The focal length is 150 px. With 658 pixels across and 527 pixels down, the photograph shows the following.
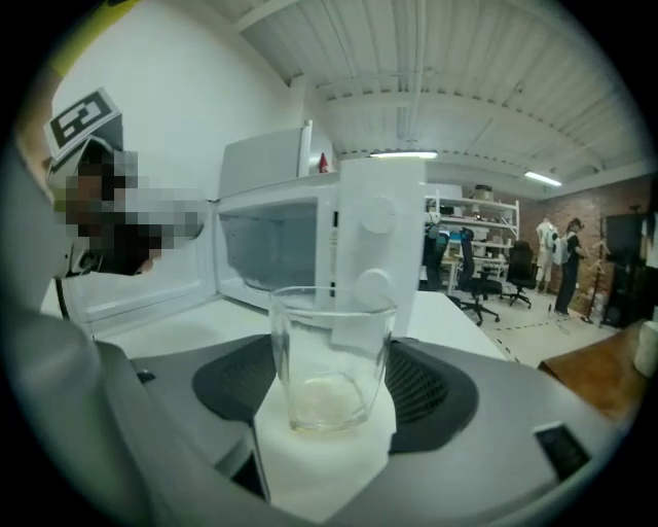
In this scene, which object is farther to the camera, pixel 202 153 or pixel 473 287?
pixel 473 287

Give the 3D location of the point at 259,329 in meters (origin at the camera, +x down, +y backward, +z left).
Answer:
(0.122, -0.251, 0.125)

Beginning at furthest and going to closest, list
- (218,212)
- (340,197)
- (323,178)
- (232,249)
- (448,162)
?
(448,162) → (232,249) → (218,212) → (323,178) → (340,197)

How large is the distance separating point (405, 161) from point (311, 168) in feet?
2.069

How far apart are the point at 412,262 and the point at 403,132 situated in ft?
10.747

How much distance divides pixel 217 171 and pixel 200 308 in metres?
0.933

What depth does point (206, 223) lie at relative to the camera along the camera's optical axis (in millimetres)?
301

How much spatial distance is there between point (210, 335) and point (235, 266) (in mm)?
215

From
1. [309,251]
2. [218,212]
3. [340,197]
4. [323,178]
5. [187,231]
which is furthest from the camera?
[309,251]

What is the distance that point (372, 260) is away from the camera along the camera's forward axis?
16.6 centimetres

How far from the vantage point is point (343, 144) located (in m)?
2.775

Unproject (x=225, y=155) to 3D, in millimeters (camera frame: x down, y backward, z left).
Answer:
(-618, -698, 605)

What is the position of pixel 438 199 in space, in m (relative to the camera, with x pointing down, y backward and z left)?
(-1.199, -2.482, -2.075)

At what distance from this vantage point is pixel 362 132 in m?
2.323

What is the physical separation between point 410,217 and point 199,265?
421 mm

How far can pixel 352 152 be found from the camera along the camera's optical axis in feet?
10.093

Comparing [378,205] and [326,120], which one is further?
[326,120]

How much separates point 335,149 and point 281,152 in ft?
10.058

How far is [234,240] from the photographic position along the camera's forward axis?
382 mm

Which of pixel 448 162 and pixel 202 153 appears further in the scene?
pixel 448 162

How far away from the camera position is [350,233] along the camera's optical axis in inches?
6.75

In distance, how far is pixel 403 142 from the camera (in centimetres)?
243.5

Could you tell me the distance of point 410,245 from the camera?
15.2 centimetres
